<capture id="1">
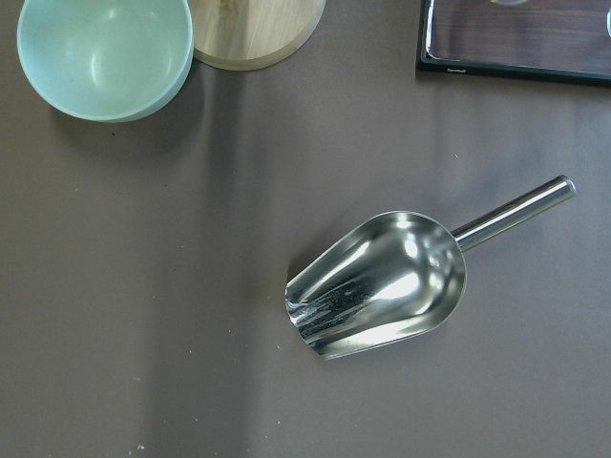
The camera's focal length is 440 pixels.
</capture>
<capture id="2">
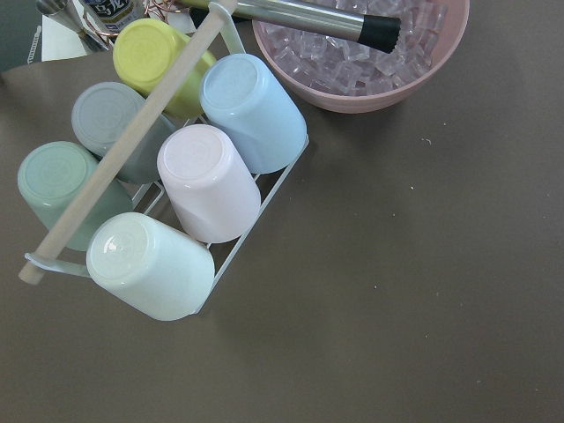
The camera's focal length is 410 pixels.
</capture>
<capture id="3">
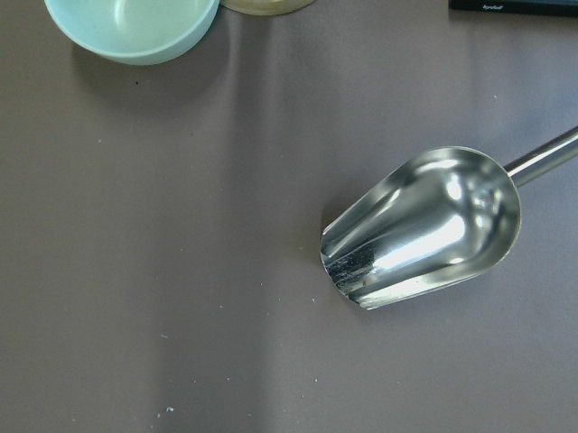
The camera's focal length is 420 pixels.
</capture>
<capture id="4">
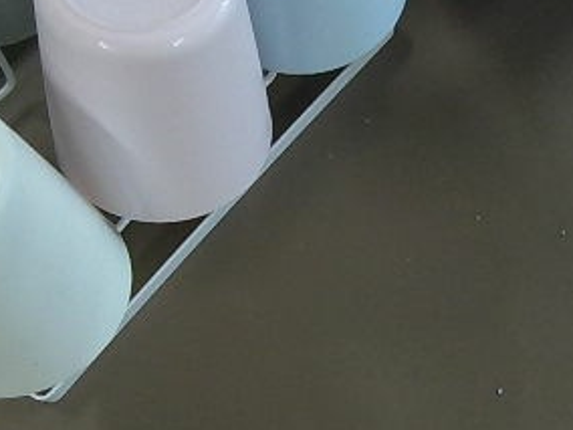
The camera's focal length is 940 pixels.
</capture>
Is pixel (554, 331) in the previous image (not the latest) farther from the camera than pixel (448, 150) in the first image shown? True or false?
false
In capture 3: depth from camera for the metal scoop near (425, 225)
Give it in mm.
316 millimeters
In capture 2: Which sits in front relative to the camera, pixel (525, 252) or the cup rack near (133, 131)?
the cup rack near (133, 131)
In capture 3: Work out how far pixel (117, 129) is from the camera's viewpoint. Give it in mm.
353 millimeters
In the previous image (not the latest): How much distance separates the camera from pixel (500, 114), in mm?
345 millimeters
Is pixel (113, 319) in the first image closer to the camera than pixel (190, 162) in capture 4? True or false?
false
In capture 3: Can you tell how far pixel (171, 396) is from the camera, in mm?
335 millimeters
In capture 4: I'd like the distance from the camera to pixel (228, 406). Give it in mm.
397 millimeters
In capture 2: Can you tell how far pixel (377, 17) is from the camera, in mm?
374 millimeters
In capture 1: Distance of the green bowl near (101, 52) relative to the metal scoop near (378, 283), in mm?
309 millimeters
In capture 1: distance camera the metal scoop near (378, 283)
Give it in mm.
356 millimeters
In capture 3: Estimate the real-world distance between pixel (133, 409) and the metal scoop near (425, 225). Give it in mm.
273 millimeters
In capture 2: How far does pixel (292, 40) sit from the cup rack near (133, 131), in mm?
207 millimeters
